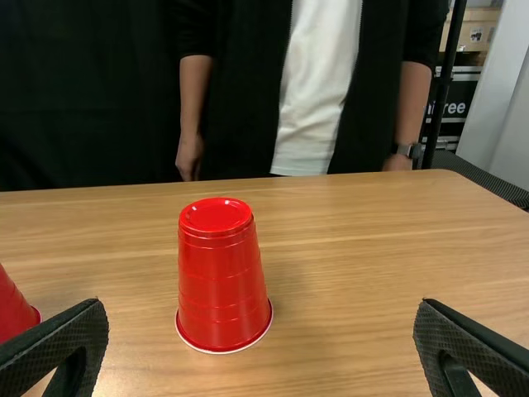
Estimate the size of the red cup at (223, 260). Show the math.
Real size ≈ 13.5 cm
Edges: (223, 198), (223, 352)
Apparent size = 352 - 198 = 154 px
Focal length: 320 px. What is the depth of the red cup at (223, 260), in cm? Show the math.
Distance = focal length · real size / apparent size = 320 · 13.5 / 154 = 28.1 cm
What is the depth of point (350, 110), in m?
0.634
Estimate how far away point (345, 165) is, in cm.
68.1
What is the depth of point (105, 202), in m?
0.552
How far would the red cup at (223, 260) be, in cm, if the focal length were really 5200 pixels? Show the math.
Distance = focal length · real size / apparent size = 5200 · 13.5 / 154 = 455.8 cm
